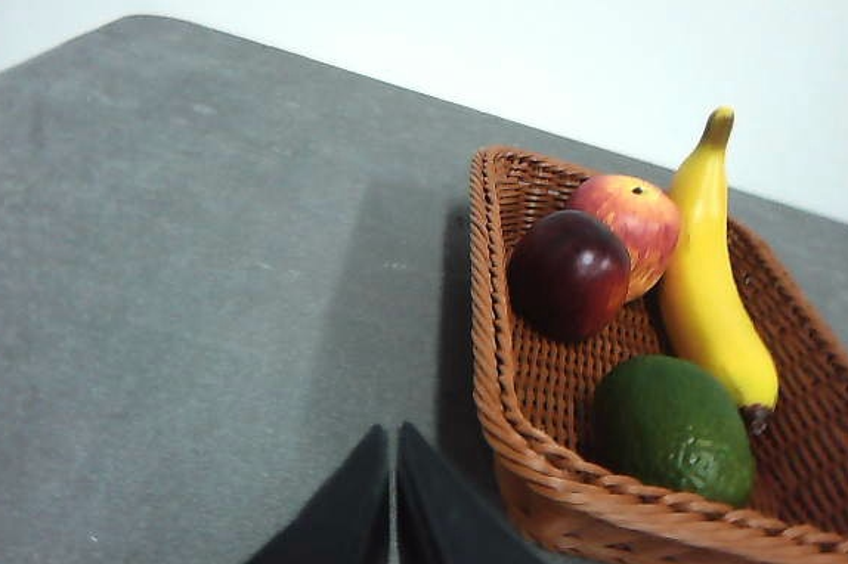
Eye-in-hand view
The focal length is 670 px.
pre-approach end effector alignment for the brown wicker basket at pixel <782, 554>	right by 121 mm, down by 83 mm
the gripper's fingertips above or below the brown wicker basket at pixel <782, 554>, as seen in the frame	above
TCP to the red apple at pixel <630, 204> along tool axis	268 mm
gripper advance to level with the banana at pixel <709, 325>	220 mm
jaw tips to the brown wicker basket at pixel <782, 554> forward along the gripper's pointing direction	63 mm
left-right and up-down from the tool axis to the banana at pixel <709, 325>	right by 166 mm, down by 74 mm
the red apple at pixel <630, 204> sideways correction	right by 133 mm
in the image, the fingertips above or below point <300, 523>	above
